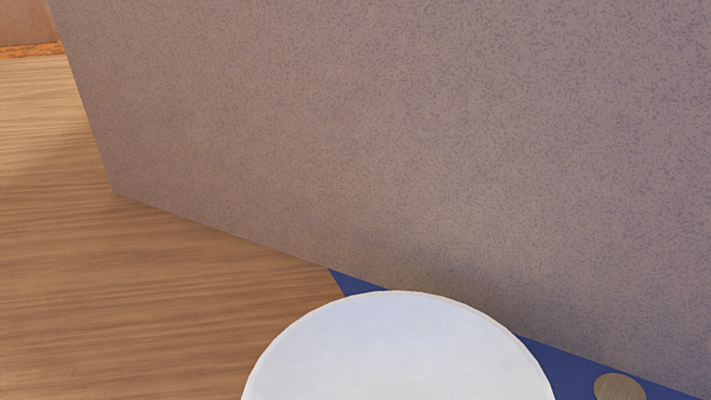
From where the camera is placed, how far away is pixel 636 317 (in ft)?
0.950

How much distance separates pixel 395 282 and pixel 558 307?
0.092 m

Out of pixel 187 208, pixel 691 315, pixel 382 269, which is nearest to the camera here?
pixel 691 315

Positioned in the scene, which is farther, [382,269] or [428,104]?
[382,269]

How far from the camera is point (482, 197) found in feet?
0.969

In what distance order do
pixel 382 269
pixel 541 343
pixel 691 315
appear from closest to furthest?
pixel 691 315 < pixel 541 343 < pixel 382 269

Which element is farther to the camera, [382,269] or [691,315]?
[382,269]

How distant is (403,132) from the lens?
0.297 meters

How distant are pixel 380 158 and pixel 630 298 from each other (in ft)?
0.440

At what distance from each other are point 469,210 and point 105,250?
0.244 m

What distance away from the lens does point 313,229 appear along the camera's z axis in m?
0.370

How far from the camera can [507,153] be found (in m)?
0.275

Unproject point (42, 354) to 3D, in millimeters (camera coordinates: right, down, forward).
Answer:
(-171, 84, 339)

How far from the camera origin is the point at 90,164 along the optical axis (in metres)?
0.494

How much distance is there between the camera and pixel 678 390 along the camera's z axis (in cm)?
30.1

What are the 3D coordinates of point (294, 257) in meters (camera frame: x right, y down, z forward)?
(-0.039, 0.036, 0.394)

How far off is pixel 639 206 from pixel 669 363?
0.290 ft

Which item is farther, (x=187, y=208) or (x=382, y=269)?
(x=187, y=208)

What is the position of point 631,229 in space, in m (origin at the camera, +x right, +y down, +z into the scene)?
(0.118, 0.013, 0.266)

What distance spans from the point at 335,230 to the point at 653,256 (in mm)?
168

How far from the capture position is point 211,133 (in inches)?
14.46

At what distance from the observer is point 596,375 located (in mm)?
311

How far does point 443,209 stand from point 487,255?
0.107ft
